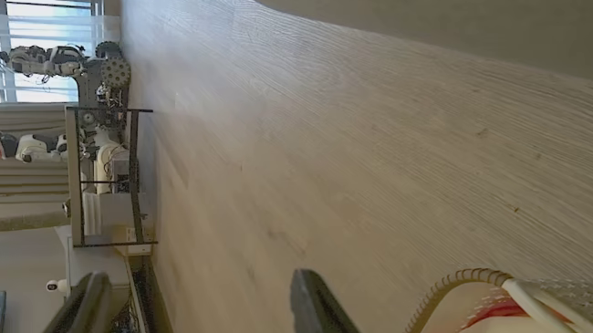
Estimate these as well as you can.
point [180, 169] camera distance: 1.90 m
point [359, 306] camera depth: 0.77 m
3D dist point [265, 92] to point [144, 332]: 1.48 m
